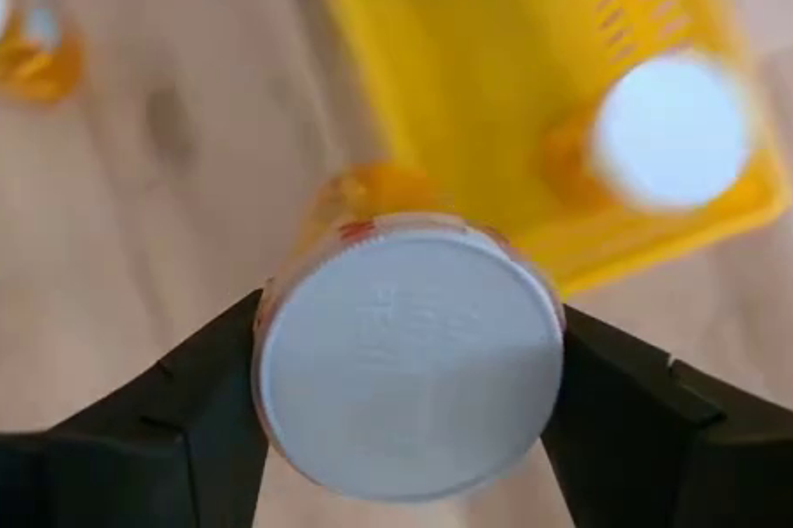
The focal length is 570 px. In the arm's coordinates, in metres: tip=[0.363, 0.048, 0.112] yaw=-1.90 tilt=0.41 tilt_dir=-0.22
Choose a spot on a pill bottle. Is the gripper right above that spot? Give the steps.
Pill bottle: at (407, 356)
Spot straight below the gripper: (407, 310)
Gap right in the picture ≈ -0.001 m
Gap up in the picture ≈ -0.003 m
Picture right, in the arm's axes = (cos(yaw), sin(yaw)) = (cos(-1.90), sin(-1.90)) = (-0.323, -0.946)
Picture up, in the arm's axes = (-sin(yaw), cos(yaw)) = (0.946, -0.323)
Move = gap right × picture right + gap up × picture up = -0.001 × (-0.323, -0.946) + (-0.003) × (0.946, -0.323) = (-0.003, 0.002) m
New position = tip + move = (0.363, 0.048) + (-0.003, 0.002) = (0.360, 0.050) m
Distance to move = √((-0.003)² + 0.002²) = 0.004 m
Lined up (within 0.02 m)? 0.004 < 0.02, so yes
